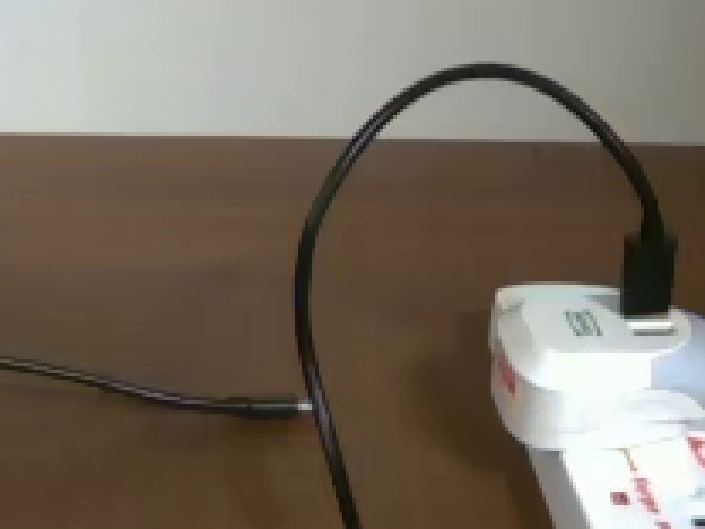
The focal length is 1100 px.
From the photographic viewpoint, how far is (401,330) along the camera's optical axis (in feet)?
1.516

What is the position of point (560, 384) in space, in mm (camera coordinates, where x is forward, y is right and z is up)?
(350, 63, -37)

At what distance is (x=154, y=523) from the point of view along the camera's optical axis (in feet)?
1.142

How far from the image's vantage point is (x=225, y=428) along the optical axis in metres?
0.394

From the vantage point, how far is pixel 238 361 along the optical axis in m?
0.430

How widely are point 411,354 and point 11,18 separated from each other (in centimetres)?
29.5

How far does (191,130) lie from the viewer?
620 millimetres

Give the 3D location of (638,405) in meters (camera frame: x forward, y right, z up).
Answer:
(0.356, 0.088, -0.044)

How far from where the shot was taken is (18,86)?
0.594m

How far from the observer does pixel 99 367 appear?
0.420 metres

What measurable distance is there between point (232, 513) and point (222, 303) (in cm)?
12.9

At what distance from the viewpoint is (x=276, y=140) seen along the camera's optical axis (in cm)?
62.2

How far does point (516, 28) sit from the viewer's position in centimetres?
61.5

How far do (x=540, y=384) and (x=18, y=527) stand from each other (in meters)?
0.170

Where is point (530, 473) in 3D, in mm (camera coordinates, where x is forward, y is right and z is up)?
(389, 60, -72)
